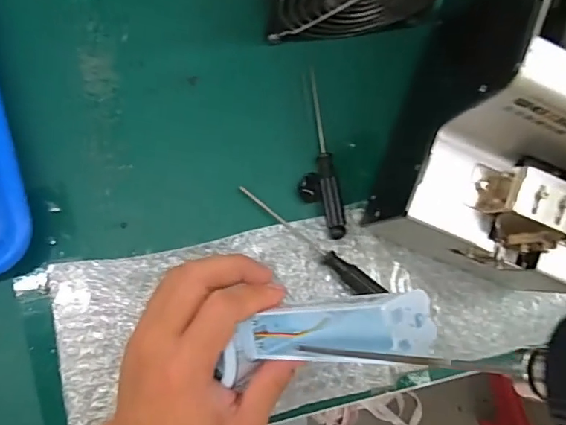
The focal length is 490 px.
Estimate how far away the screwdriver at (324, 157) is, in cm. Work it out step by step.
Edge pixels: (309, 75), (344, 236)
True size across the view: about 11.4 cm
Size in the image = sqrt((344 - 309)^2 + (236 - 75)^2) = 165 px
Depth = focal length * true size / size in the image = 490 * 11.4 / 165 = 33.9 cm
